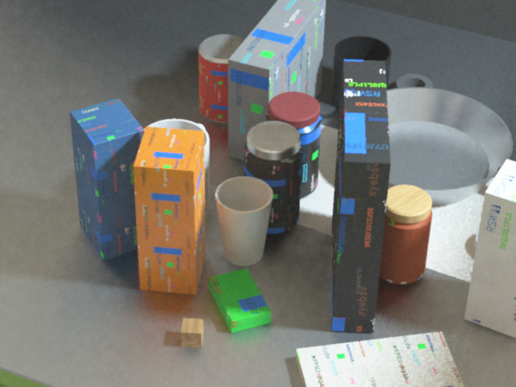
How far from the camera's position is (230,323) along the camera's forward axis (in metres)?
1.521

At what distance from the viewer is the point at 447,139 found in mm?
1830

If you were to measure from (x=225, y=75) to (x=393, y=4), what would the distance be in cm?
42.3

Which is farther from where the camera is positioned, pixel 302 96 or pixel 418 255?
pixel 302 96

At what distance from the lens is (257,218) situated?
1566 millimetres

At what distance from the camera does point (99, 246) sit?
5.305 ft

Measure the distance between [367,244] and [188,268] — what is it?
23.6cm

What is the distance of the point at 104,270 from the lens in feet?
5.283

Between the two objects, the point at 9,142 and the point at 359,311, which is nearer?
the point at 359,311

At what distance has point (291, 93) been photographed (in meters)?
1.686

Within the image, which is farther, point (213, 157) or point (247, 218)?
point (213, 157)

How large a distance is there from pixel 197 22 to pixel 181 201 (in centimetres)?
65.4

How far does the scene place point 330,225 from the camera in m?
1.684

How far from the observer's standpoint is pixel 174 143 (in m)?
1.496

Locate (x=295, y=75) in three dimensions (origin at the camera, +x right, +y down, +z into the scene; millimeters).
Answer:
(52, -165, 1790)

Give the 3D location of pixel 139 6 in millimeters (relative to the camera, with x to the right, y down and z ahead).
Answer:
(-196, -309, 2113)

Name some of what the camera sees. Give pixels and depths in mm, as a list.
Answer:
- box [359,195]: 1399 mm

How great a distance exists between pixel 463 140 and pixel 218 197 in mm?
434
